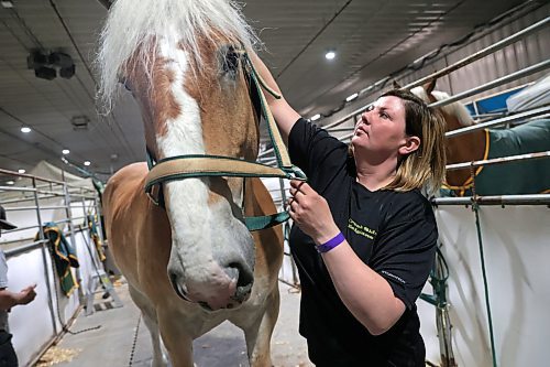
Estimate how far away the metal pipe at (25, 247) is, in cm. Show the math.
Opposite edges: (5, 255), (47, 242)
Real span ≈ 38.6 cm
Apparent span = √((47 − 5)² + (255 − 242)²) = 44 px
Focal length ≈ 380 px
Distance = focal length × real span ÷ apparent span = 380 × 38.6 ÷ 44 = 333.4 cm
